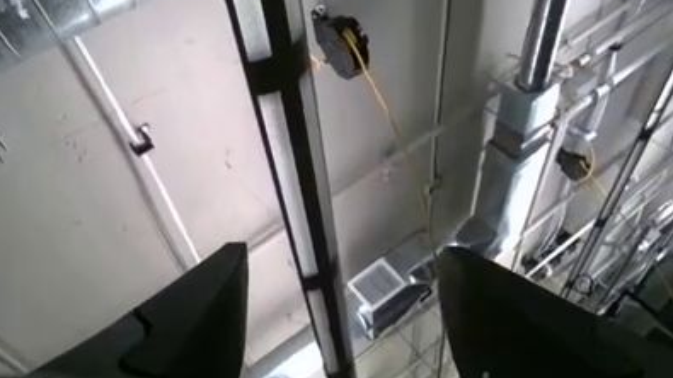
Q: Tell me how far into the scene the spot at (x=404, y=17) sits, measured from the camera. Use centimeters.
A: 292.4 centimeters
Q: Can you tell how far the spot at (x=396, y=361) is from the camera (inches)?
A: 212.9 inches
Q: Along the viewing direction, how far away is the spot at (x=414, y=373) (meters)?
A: 5.558 meters
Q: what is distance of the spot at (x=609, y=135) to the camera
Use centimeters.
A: 519.3 centimeters
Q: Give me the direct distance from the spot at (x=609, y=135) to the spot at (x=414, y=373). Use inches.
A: 113.7 inches
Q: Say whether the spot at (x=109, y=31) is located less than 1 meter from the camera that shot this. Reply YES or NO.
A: NO
